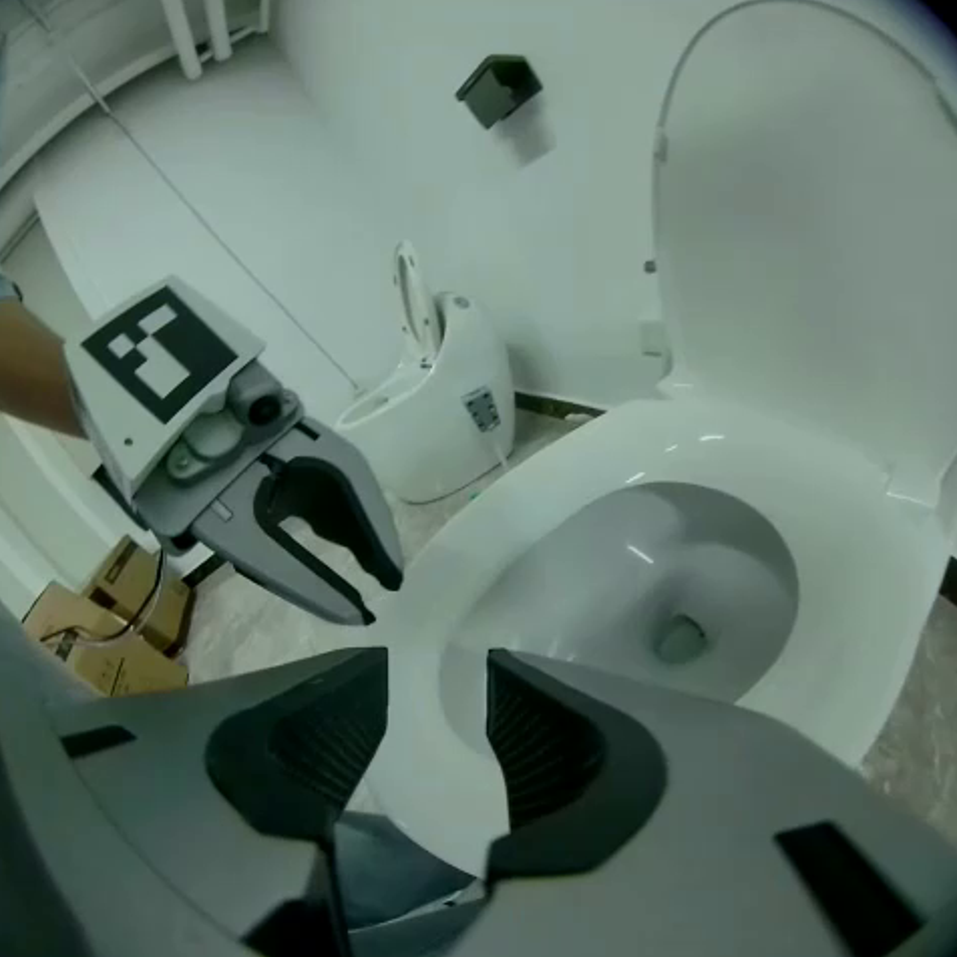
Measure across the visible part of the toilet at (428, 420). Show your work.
True size ≈ 72.7 cm
Edge pixels: (402, 499), (470, 300)
Size in the image = sqrt((470 - 402)^2 + (499 - 300)^2) = 210 px
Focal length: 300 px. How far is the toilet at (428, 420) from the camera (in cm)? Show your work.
Distance from the camera = focal length * true size / size in the image = 300 * 72.7 / 210 = 103.9 cm
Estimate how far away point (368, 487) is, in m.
0.18
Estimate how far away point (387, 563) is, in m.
0.17
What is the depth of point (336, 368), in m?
1.51
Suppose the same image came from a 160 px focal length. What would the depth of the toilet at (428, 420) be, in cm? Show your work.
Distance from the camera = focal length * true size / size in the image = 160 * 72.7 / 210 = 55.4 cm
